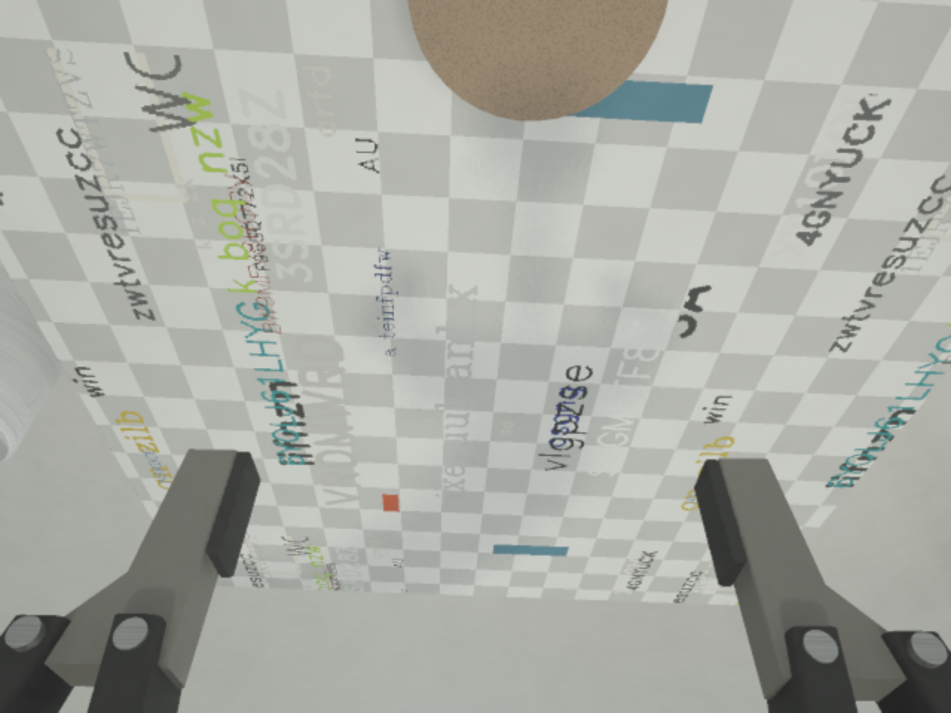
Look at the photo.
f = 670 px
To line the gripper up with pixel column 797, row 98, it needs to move 12.3 centimeters to the right.
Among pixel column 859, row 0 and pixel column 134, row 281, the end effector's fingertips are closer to pixel column 859, row 0.
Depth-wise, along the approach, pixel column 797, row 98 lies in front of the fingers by 18.6 centimeters.
